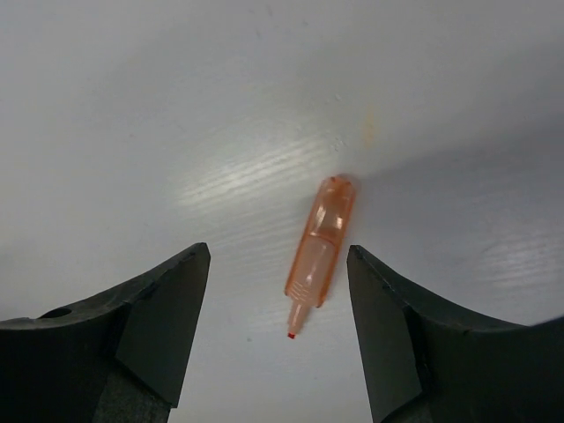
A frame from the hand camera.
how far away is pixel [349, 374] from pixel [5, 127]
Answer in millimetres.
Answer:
332
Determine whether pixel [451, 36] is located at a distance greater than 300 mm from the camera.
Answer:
No
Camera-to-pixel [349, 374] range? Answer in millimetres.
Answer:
237
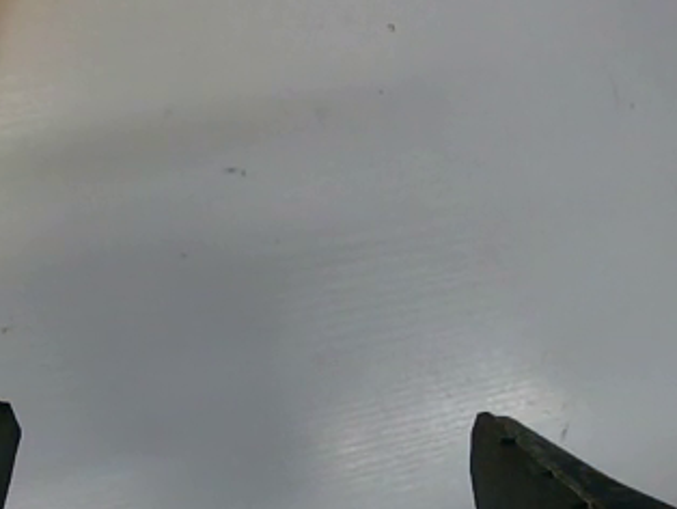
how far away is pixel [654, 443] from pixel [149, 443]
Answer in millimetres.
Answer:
224
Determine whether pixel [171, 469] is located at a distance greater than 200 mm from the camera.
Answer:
Yes
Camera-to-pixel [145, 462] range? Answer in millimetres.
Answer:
292
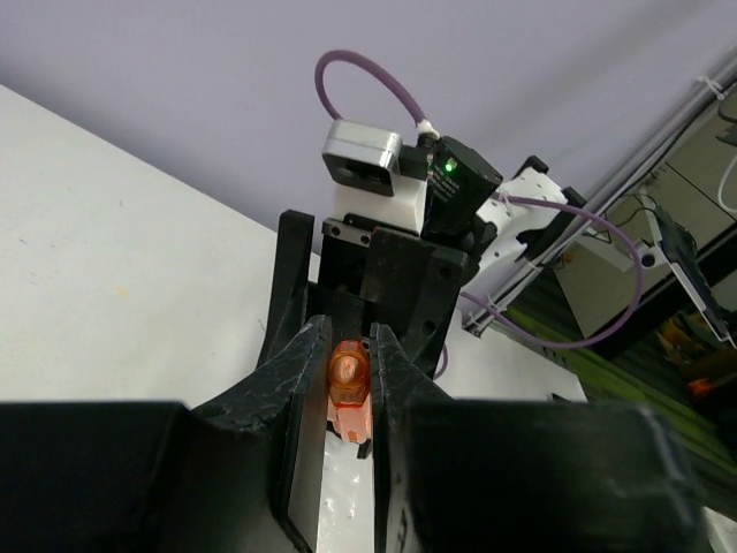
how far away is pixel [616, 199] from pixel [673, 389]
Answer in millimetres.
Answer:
3944
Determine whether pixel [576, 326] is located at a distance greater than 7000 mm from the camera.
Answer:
No
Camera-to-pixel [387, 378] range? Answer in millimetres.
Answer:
94
